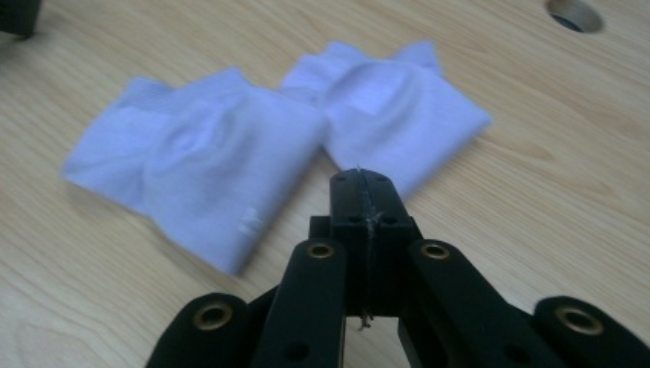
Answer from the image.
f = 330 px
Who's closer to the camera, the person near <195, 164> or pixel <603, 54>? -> The person near <195, 164>.
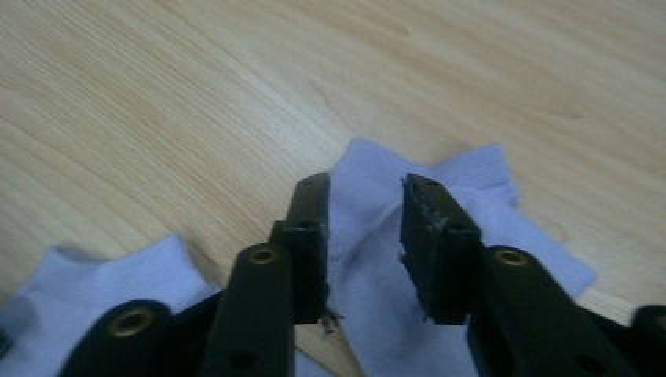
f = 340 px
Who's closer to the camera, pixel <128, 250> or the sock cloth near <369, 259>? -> The sock cloth near <369, 259>.
